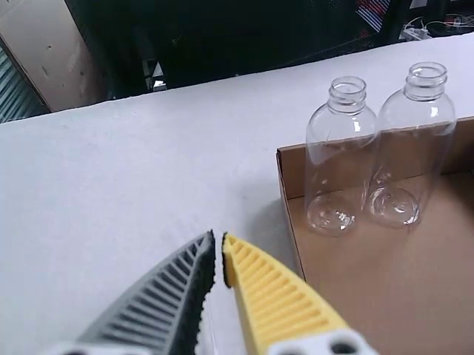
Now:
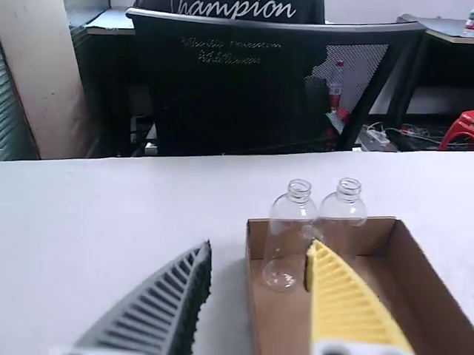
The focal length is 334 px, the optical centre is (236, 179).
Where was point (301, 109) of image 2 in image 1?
[329, 2]
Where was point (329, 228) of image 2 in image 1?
[398, 144]
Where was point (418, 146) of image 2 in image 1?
hidden
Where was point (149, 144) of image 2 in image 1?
[158, 82]
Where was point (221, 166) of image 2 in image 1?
[237, 90]
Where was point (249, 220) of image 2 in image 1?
[279, 150]
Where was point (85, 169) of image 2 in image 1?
[81, 121]
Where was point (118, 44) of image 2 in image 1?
out of view
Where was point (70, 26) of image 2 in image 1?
out of view
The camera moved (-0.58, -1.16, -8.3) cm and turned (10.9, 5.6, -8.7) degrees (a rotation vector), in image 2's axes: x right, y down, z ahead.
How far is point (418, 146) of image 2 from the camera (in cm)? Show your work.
In image 1: hidden, so can't triangulate
Depth ~ 215.4 cm
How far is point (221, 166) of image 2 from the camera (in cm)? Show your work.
In image 1: (237, 90)
Lens distortion: small
With the camera's turn undone = (237, 90) rotated by (-10.9, -5.6, 8.7) degrees = (213, 154)
Parallax in y = 154 - 166 = -12 px
Pixels from centre = 154 - 179 = -25 px
Depth = (focal length * move down - pixels from centre * move ahead) / parallax = (334 * (-1.16) - (-25) * (-8.3)) / (-12) = (-387.44 - 207.5) / (-12) = -594.94 / (-12) = 49.6 cm
